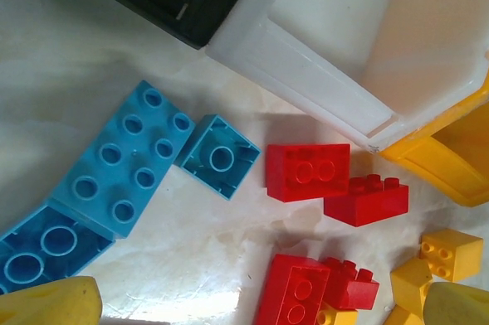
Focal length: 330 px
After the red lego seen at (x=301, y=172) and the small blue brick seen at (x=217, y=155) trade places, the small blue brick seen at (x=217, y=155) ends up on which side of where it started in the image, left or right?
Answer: right
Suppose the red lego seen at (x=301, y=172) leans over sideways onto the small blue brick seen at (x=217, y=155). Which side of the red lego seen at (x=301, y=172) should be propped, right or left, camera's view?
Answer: left
